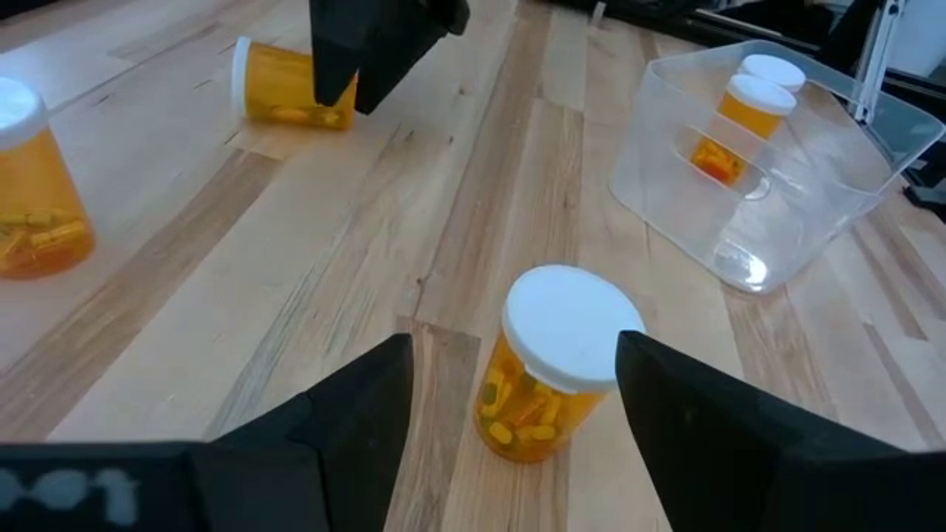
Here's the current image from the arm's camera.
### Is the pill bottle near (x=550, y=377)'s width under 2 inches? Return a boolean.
true

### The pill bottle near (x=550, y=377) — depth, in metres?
0.143 metres

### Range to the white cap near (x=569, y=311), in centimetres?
15.5 centimetres

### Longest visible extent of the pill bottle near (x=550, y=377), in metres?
0.077 metres

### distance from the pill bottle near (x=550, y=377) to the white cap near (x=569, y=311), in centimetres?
2.4 centimetres

